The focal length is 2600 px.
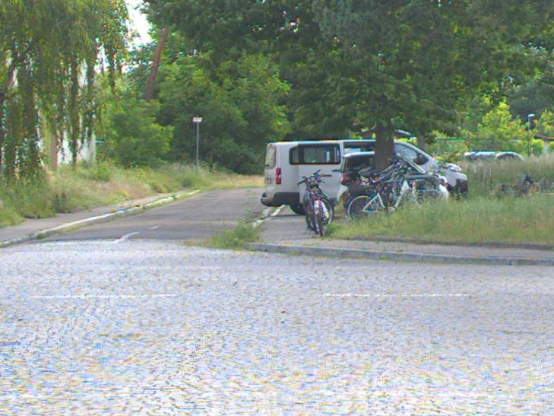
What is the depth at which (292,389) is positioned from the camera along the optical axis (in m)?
16.3

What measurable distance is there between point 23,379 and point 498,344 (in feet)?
13.6

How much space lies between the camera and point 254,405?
1530 cm

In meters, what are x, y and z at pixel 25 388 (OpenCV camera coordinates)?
(-1.59, 1.13, 16.59)

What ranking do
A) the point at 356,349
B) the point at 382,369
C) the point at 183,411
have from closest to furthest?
the point at 183,411 < the point at 382,369 < the point at 356,349

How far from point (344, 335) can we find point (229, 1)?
35.7 m

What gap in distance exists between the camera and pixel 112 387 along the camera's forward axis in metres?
16.5

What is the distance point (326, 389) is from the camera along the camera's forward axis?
53.4 feet

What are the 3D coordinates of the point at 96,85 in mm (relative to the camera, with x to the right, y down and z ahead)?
(-4736, -3202, 68769)

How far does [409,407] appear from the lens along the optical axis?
598 inches

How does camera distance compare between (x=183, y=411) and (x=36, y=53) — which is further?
(x=36, y=53)

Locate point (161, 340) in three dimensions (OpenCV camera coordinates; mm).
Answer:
(-907, 1033, 20559)

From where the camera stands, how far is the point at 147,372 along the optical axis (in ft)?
58.0

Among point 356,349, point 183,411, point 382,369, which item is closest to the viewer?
point 183,411

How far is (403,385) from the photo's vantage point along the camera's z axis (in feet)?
54.2

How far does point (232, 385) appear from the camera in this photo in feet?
53.9

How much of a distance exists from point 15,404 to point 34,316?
327 inches

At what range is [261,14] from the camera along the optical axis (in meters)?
55.7

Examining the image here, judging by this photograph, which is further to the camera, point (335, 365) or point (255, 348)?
point (255, 348)

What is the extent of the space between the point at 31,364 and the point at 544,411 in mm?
4865

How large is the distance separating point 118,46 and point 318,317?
144 feet

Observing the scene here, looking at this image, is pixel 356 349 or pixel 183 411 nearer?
pixel 183 411

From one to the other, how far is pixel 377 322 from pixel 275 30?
34.2 meters
